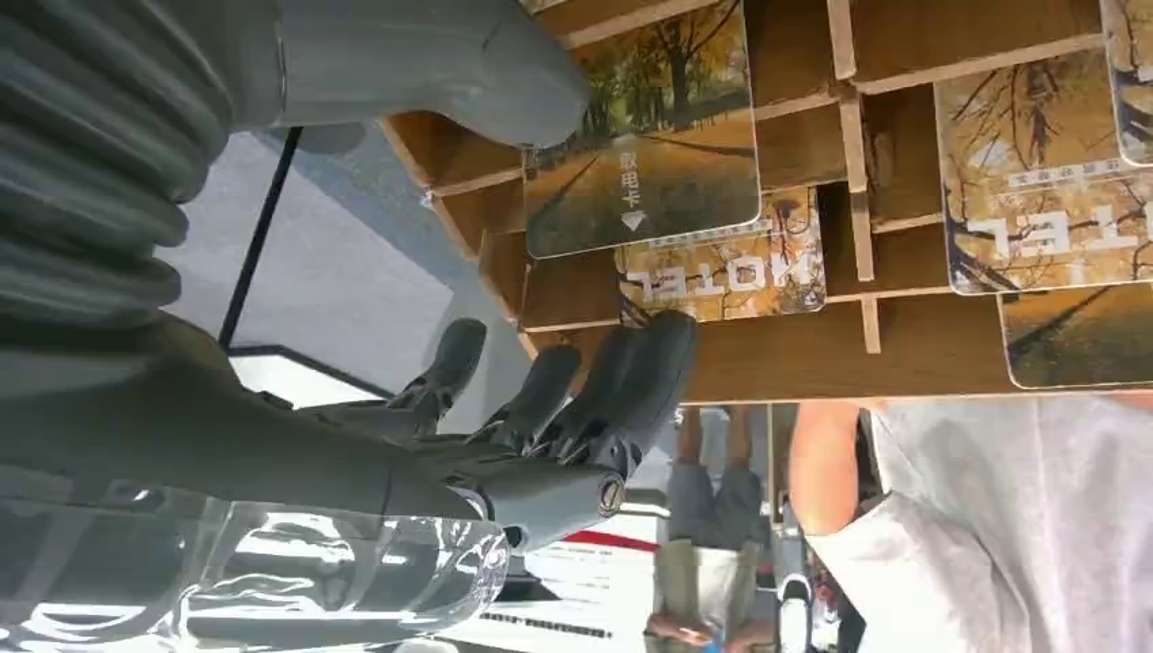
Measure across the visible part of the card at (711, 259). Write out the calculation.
True size ≈ 4.9 cm
Endpoints: (617, 269), (820, 248)
Size in pixels = sqrt((820 - 617)^2 + (269 - 248)^2) = 204 px
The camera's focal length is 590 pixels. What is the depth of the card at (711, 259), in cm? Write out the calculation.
Depth = focal length * true size / size in pixels = 590 * 4.9 / 204 = 14.2 cm
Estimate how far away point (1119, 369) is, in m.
0.118
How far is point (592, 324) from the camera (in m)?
0.168
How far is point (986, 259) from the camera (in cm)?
11.6
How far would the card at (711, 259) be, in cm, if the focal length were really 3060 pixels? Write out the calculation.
Depth = focal length * true size / size in pixels = 3060 * 4.9 / 204 = 73.5 cm
